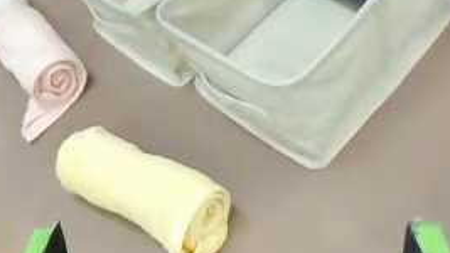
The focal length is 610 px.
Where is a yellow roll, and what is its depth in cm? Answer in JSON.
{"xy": [182, 209], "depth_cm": 57.4}
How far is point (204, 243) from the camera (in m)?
0.603
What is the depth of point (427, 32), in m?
0.685
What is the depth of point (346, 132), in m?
0.647
